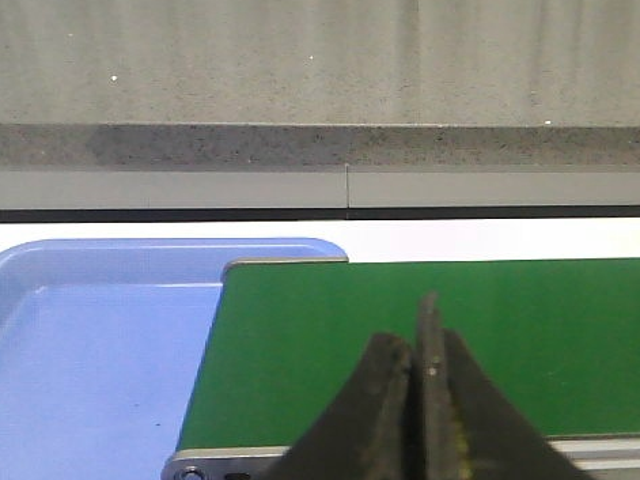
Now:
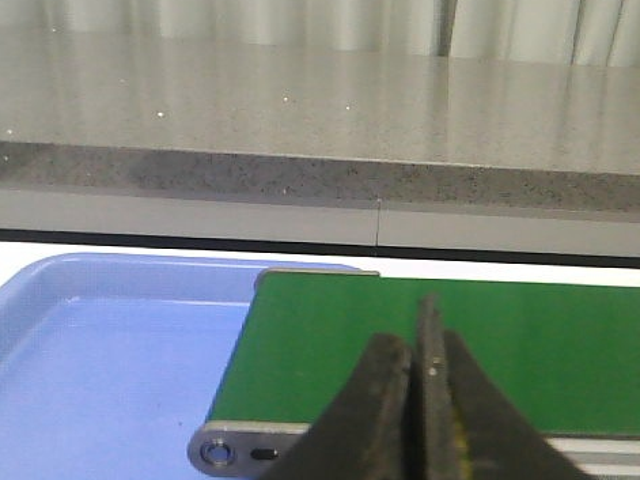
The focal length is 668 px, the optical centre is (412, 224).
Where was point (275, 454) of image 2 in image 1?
[248, 476]
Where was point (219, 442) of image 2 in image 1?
[192, 469]
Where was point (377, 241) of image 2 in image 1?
[348, 203]
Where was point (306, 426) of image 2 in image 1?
[283, 444]
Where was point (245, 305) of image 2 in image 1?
[215, 290]
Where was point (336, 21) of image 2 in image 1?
out of view
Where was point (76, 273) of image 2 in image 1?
[41, 263]
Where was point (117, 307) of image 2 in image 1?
[86, 295]
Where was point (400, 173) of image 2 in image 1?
[367, 136]
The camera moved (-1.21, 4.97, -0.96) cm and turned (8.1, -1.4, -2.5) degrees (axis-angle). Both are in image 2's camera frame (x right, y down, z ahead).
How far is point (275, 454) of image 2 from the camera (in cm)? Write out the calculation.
In image 1: (248, 476)
Lens distortion: small
With the camera's turn undone = (248, 476) rotated by (-8.1, 1.4, 2.5) degrees = (241, 581)
Parallax in y = 581 - 454 = 127 px
Pixels from centre = 581 - 224 = 357 px
Depth = (focal length * move down - pixels from centre * move ahead) / parallax = (668 * 4.97 - 357 * (-0.96)) / 127 = (3319.96 - (-342.72)) / 127 = 3662.68 / 127 = 28.8 cm
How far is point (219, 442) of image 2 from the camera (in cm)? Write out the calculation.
In image 1: (192, 469)
Lens distortion: small
With the camera's turn undone = (192, 469) rotated by (-8.1, 1.4, 2.5) degrees = (183, 570)
Parallax in y = 570 - 442 = 128 px
Pixels from centre = 570 - 224 = 346 px
Depth = (focal length * move down - pixels from centre * move ahead) / parallax = (668 * 4.97 - 346 * (-0.96)) / 128 = (3319.96 - (-332.16)) / 128 = 3652.12 / 128 = 28.5 cm
